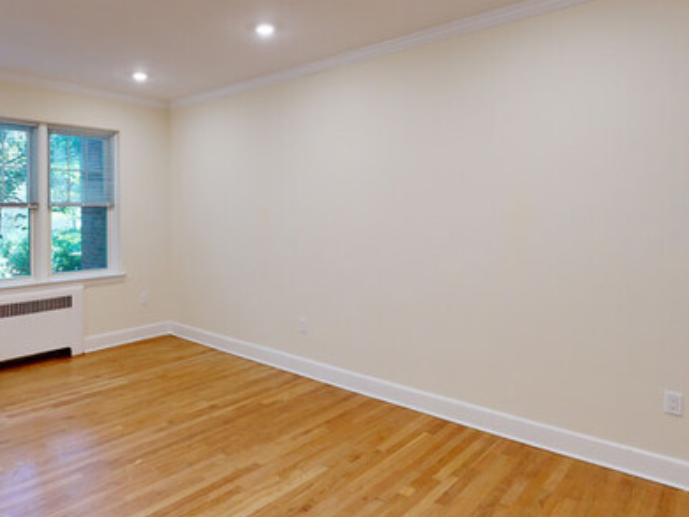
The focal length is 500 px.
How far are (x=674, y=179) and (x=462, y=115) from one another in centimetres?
116

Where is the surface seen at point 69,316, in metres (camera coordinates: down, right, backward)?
(0.54, -2.54, -4.23)

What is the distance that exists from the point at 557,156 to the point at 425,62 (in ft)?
3.52

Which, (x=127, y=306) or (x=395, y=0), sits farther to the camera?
(x=127, y=306)

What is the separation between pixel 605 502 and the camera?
259 cm

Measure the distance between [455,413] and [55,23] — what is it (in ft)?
11.7

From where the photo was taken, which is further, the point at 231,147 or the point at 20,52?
the point at 231,147

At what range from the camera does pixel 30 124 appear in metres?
4.03

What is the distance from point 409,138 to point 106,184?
3030 millimetres

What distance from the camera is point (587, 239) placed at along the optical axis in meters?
2.99

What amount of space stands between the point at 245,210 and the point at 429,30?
2.16 meters

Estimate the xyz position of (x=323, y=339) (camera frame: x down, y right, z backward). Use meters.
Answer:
(0.66, -0.20, -4.12)

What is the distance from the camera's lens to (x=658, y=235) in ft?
9.25

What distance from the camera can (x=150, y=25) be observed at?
300 cm

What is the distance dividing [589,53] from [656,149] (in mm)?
617

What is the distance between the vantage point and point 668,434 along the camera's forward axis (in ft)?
9.30

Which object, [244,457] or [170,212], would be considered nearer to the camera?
[244,457]

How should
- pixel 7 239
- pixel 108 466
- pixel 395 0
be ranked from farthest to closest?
pixel 7 239 → pixel 395 0 → pixel 108 466

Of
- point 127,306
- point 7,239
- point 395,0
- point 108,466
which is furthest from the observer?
point 127,306

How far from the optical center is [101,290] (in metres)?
4.57

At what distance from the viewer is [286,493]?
2.42 m

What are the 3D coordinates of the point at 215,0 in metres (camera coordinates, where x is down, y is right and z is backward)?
(-1.46, -0.74, -2.74)

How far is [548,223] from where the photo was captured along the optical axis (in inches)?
122
